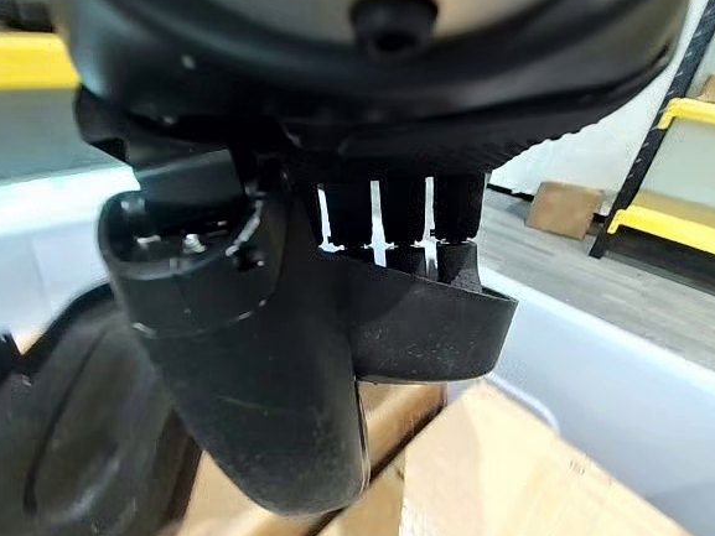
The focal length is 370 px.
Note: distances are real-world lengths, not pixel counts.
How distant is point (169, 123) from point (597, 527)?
0.962ft

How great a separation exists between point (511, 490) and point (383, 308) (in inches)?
8.58

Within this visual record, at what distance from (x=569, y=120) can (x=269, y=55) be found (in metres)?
0.048

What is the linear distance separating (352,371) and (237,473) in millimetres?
32

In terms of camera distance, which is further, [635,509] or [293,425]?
[635,509]

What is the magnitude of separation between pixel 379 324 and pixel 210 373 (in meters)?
0.036

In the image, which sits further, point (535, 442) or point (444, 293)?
point (535, 442)

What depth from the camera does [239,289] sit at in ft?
0.201

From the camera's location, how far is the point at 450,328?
0.094 m

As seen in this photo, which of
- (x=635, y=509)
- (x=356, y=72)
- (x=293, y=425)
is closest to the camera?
(x=356, y=72)

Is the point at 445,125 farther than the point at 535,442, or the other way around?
the point at 535,442

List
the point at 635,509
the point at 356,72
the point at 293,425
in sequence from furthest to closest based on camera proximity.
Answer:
the point at 635,509 > the point at 293,425 > the point at 356,72

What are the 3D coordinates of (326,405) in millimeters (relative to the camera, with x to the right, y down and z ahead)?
(-6, 28, 77)

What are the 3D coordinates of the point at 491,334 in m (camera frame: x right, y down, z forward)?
(0.037, 0.019, 0.103)

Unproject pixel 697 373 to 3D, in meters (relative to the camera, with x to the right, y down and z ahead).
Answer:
(0.207, 0.064, 0.221)

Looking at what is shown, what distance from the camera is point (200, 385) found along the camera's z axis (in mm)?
69

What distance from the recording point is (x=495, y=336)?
0.104 meters

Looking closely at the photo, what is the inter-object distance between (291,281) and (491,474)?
0.784 ft

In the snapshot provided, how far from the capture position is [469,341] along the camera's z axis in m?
0.098

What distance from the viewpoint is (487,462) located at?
246 mm

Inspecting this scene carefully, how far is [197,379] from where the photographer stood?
0.223 feet

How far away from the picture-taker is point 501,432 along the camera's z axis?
0.857ft

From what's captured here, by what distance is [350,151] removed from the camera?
0.225ft
